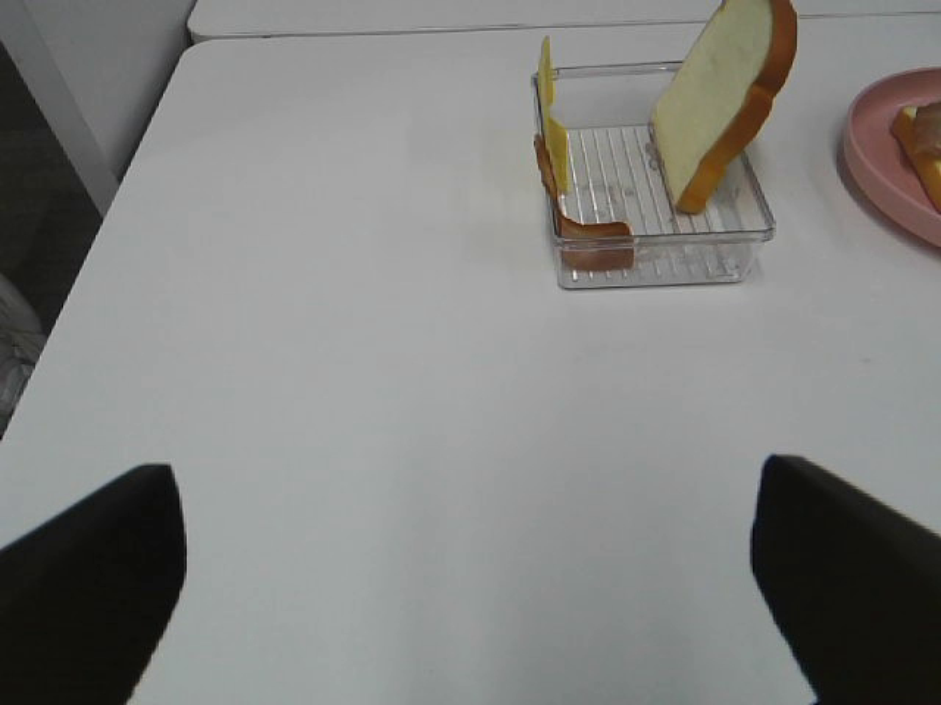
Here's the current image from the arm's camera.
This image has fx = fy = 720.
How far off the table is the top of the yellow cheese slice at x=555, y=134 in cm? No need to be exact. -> Approx. 8 centimetres.
